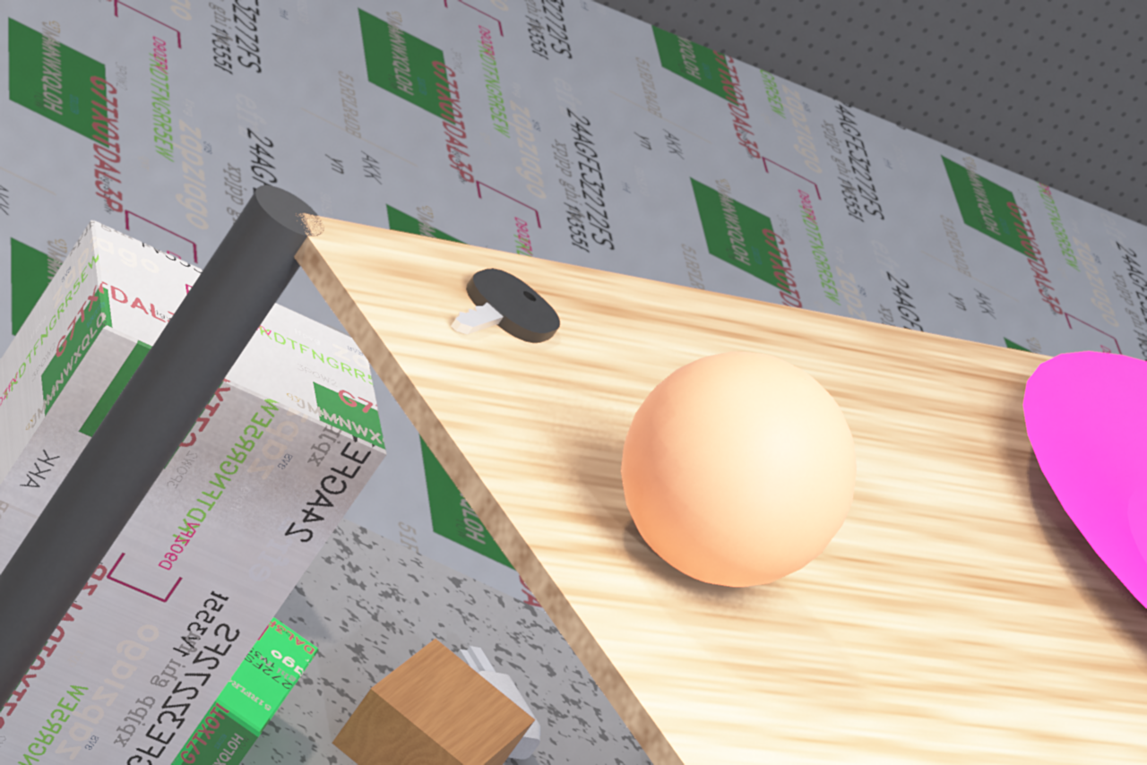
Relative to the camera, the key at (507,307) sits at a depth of 4 feet.
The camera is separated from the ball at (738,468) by 4 feet.
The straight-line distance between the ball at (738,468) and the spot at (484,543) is 9 feet.
